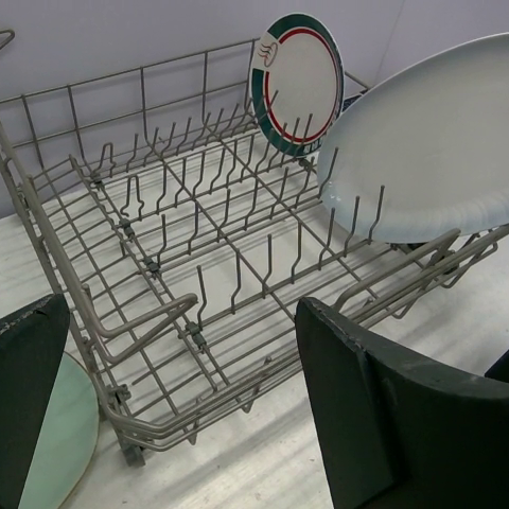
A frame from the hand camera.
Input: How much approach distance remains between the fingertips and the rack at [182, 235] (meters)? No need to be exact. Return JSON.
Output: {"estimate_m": 0.32}
